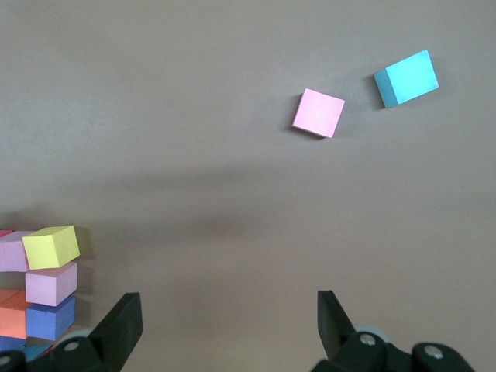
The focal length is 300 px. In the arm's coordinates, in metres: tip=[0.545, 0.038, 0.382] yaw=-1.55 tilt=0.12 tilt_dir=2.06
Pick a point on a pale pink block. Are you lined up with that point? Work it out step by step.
Pale pink block: at (319, 110)
Going straight down, the gripper lands at: (264, 184)
Gap right in the image ≈ 0.088 m
Gap up in the image ≈ 0.123 m
Image right, in the arm's axes = (cos(yaw), sin(yaw)) = (cos(-1.55), sin(-1.55)) = (0.021, -1.000)
Image up, in the arm's axes = (-sin(yaw), cos(yaw)) = (1.000, 0.021)
Move = gap right × image right + gap up × image up = 0.088 × (0.021, -1.000) + 0.123 × (1.000, 0.021) = (0.125, -0.085) m
Target = tip + move = (0.545, 0.038) + (0.125, -0.085) = (0.670, -0.047) m
Distance to move = √(0.125² + (-0.085)²) = 0.151 m
Lined up (within 0.02 m)? 0.151 ≥ 0.02, so no
